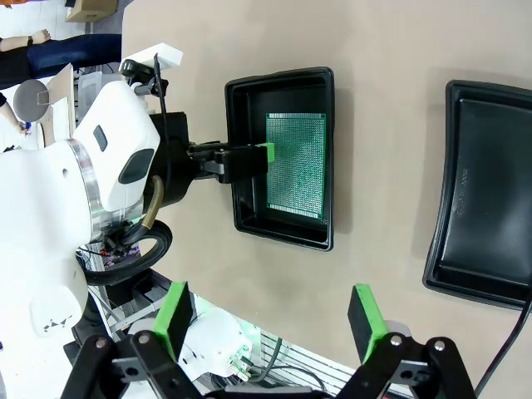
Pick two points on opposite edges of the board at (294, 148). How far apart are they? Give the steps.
Physical span ~ 12.0 cm
Edge pixels: (294, 113), (294, 214)
Span in the image = 214 - 113 = 101 px
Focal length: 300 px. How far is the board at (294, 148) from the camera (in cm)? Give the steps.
Distance from the camera = focal length * physical span / span in the image = 300 * 12.0 / 101 = 35.6 cm
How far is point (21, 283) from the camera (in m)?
0.155
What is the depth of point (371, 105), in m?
0.271
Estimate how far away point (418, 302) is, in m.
0.290
